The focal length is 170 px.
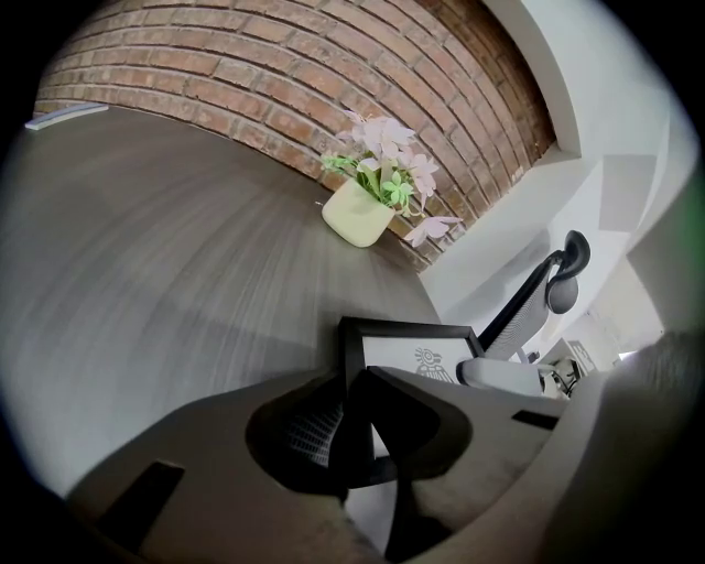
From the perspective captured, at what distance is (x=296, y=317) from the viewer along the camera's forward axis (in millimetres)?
117

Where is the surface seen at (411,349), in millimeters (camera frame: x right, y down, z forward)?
(48, 55, 129)

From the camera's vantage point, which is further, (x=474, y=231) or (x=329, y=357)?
(x=474, y=231)

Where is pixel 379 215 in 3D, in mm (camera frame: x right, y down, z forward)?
(39, -100, 232)

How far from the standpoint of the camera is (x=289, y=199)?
229 mm

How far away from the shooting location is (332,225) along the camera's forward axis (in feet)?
0.807

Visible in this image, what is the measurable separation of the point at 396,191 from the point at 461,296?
436 millimetres

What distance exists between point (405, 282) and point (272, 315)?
244 mm

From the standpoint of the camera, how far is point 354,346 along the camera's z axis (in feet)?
0.384

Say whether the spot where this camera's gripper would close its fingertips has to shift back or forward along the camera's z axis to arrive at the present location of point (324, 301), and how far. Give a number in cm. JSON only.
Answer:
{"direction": "forward", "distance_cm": 3.5}

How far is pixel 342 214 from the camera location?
0.766ft

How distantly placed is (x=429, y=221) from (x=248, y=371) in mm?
212

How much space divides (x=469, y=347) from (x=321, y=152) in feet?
1.483

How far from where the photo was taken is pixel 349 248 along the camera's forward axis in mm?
243

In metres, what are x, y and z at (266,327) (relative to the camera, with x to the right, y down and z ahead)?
(-0.056, 0.029, 0.098)

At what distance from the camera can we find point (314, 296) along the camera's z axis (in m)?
0.141

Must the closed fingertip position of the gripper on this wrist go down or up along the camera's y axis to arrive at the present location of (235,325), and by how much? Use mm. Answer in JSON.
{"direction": "up", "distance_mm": 28}

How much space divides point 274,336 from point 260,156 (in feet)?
1.270

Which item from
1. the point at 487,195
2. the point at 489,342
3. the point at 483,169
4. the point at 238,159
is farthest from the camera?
the point at 487,195

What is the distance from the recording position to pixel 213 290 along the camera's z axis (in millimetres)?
89

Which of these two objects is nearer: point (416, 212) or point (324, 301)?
point (324, 301)

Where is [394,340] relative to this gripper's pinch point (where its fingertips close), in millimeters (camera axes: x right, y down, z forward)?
(26, -6, 19)

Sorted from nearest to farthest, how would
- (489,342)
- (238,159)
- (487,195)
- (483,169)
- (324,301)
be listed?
(324,301) → (238,159) → (489,342) → (483,169) → (487,195)

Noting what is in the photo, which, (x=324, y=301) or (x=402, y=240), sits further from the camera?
(x=402, y=240)

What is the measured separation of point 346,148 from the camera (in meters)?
0.321

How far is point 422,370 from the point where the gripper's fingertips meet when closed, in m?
0.054

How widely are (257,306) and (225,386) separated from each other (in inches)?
2.10
